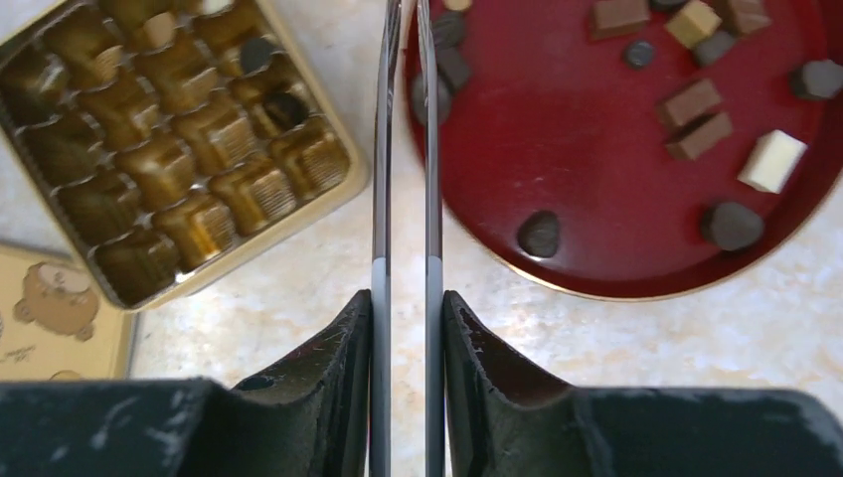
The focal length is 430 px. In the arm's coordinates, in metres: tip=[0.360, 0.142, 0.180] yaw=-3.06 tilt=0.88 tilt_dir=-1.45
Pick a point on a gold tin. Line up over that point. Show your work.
Gold tin: pixel (106, 94)
Where the gripper would land: (423, 271)
Error right in the picture ≈ -0.199 m
Error up in the picture ≈ 0.112 m
Picture right, in the arm's axes = (cos(yaw), sin(yaw)) = (cos(-3.06), sin(-3.06)) = (-0.997, -0.082)
Picture up, in the arm's axes = (-sin(yaw), cos(yaw)) = (0.082, -0.997)
Move = error right × picture right + error up × picture up = -0.199 × (-0.997, -0.082) + 0.112 × (0.082, -0.997) = (0.208, -0.095) m
New position = tip + move = (0.360, 0.142) + (0.208, -0.095) = (0.568, 0.047) m
Length of the move = √(0.208² + (-0.095)²) = 0.229 m
Lined up before the move (within 0.02 m)? 0.229 ≥ 0.02, so no
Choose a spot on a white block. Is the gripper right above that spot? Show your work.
White block: pixel (779, 149)
Where the gripper would land: (423, 271)
Error right in the picture ≈ 0.237 m
Error up in the picture ≈ 0.083 m
Picture right, in the arm's axes = (cos(yaw), sin(yaw)) = (cos(-3.06), sin(-3.06)) = (-0.997, -0.082)
Picture up, in the arm's axes = (-sin(yaw), cos(yaw)) = (0.082, -0.997)
Move = error right × picture right + error up × picture up = 0.237 × (-0.997, -0.082) + 0.083 × (0.082, -0.997) = (-0.229, -0.102) m
New position = tip + move = (0.360, 0.142) + (-0.229, -0.102) = (0.131, 0.040) m
Length of the move = √((-0.229)² + (-0.102)²) = 0.251 m
Lined up (within 0.02 m)? 0.251 ≥ 0.02, so no
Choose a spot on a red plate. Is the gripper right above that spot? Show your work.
Red plate: pixel (554, 134)
Where the gripper would land: (423, 271)
Error right in the picture ≈ 0.091 m
Error up in the picture ≈ 0.097 m
Picture right, in the arm's axes = (cos(yaw), sin(yaw)) = (cos(-3.06), sin(-3.06)) = (-0.997, -0.082)
Picture up, in the arm's axes = (-sin(yaw), cos(yaw)) = (0.082, -0.997)
Move = error right × picture right + error up × picture up = 0.091 × (-0.997, -0.082) + 0.097 × (0.082, -0.997) = (-0.083, -0.104) m
New position = tip + move = (0.360, 0.142) + (-0.083, -0.104) = (0.277, 0.038) m
Length of the move = √((-0.083)² + (-0.104)²) = 0.133 m
Lined up (within 0.02 m)? 0.133 ≥ 0.02, so no
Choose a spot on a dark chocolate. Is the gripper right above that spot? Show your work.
Dark chocolate: pixel (733, 224)
Where the gripper would land: (423, 271)
Error right in the picture ≈ 0.206 m
Error up in the picture ≈ 0.033 m
Picture right, in the arm's axes = (cos(yaw), sin(yaw)) = (cos(-3.06), sin(-3.06)) = (-0.997, -0.082)
Picture up, in the arm's axes = (-sin(yaw), cos(yaw)) = (0.082, -0.997)
Move = error right × picture right + error up × picture up = 0.206 × (-0.997, -0.082) + 0.033 × (0.082, -0.997) = (-0.203, -0.050) m
New position = tip + move = (0.360, 0.142) + (-0.203, -0.050) = (0.157, 0.092) m
Length of the move = √((-0.203)² + (-0.050)²) = 0.209 m
Lined up (within 0.02 m)? 0.209 ≥ 0.02, so no
